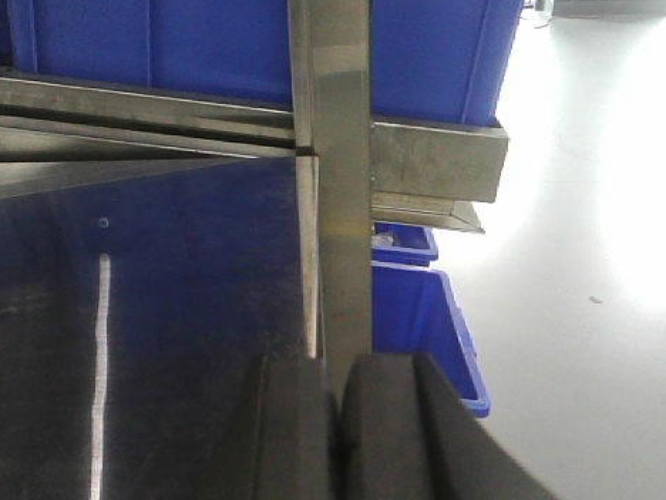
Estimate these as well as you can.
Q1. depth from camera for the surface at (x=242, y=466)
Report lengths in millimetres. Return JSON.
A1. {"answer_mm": 90}

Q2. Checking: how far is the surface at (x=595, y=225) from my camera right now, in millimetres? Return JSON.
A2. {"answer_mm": 2196}

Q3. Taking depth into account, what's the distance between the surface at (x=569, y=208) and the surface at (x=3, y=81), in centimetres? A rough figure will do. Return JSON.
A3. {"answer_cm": 200}

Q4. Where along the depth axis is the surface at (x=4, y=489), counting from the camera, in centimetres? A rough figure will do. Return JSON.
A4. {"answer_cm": 28}

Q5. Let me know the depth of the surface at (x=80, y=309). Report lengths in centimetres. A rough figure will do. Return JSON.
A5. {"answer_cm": 40}

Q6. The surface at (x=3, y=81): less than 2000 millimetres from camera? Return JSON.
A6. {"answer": true}

